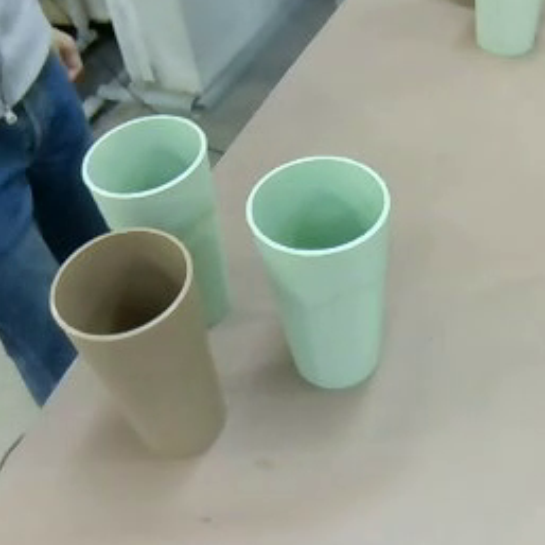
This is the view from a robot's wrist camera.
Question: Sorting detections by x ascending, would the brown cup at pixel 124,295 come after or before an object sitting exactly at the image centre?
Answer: before

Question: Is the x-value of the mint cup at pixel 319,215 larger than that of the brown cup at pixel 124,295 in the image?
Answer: yes

